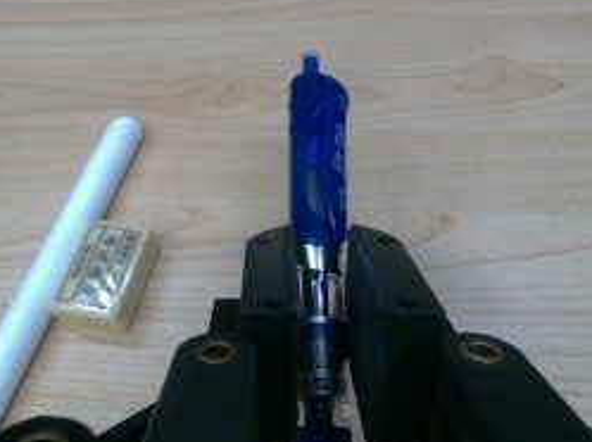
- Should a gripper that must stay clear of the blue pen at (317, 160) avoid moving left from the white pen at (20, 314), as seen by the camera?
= no
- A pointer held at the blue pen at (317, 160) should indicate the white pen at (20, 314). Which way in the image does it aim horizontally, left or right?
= left
